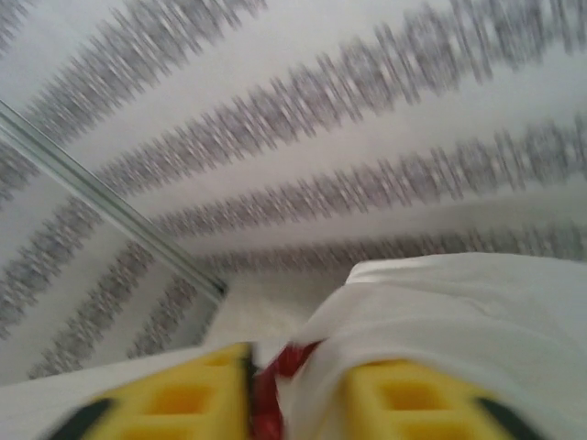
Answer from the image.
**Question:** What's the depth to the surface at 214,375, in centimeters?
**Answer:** 7.3

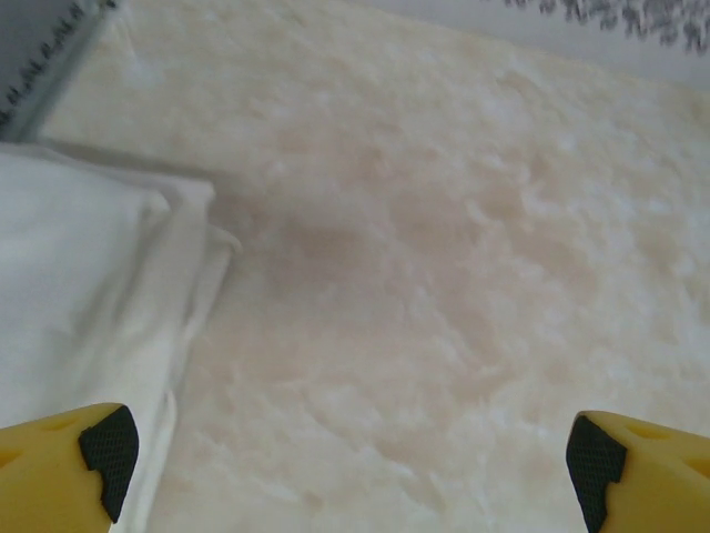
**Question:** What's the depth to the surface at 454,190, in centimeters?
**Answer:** 34.3

